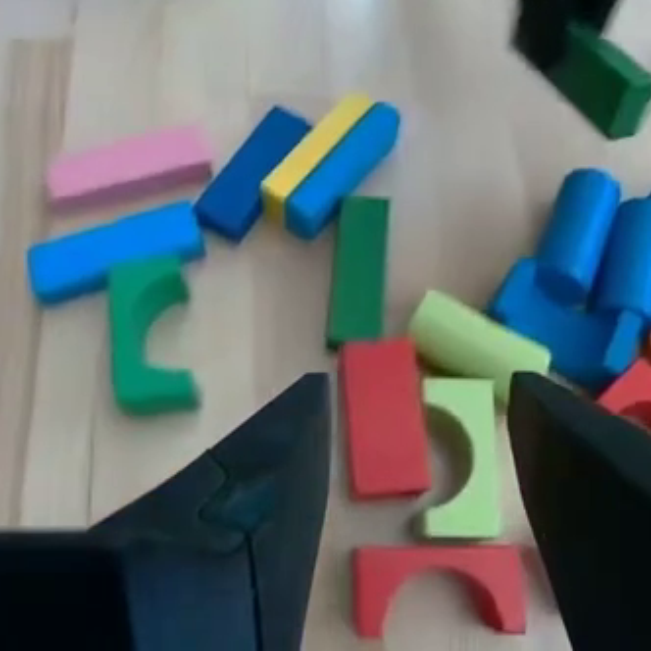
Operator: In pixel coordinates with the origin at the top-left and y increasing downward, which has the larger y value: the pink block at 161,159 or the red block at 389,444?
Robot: The red block.
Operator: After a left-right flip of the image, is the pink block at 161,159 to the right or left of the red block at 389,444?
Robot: Right.
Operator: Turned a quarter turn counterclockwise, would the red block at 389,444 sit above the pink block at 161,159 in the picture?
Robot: Yes.
